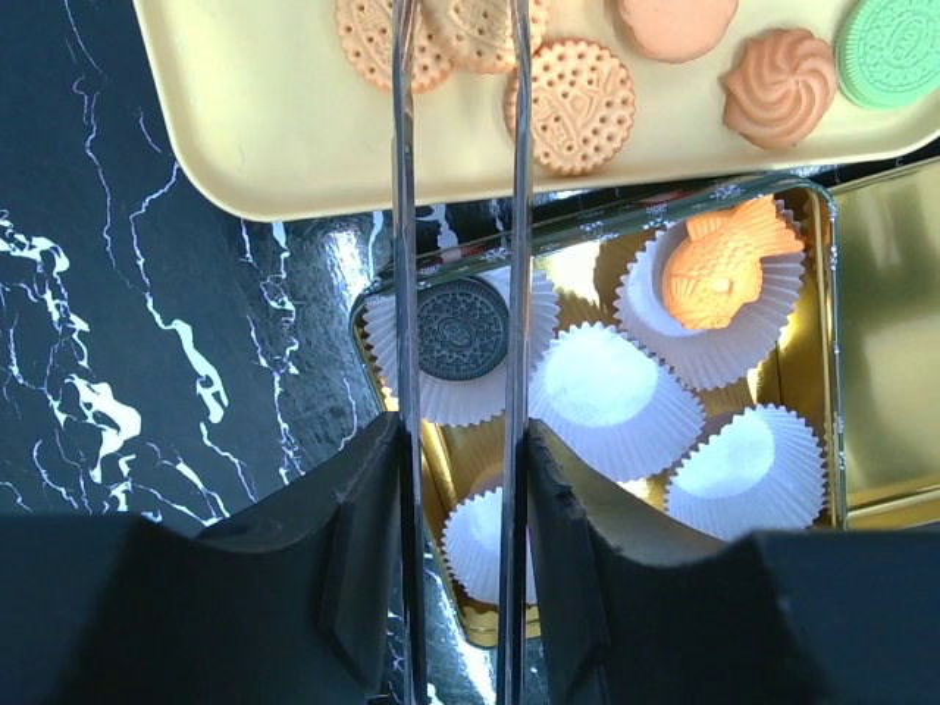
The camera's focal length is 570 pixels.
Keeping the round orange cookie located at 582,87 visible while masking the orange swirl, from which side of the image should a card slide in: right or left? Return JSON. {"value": "right"}
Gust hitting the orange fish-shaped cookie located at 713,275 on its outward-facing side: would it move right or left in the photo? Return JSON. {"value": "left"}
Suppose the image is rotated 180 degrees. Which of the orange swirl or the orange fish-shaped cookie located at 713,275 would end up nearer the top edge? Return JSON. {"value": "the orange fish-shaped cookie"}
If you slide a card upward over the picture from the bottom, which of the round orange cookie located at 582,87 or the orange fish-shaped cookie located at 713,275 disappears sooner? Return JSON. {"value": "the orange fish-shaped cookie"}
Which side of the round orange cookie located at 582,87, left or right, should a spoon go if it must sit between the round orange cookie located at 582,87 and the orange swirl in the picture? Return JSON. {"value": "right"}
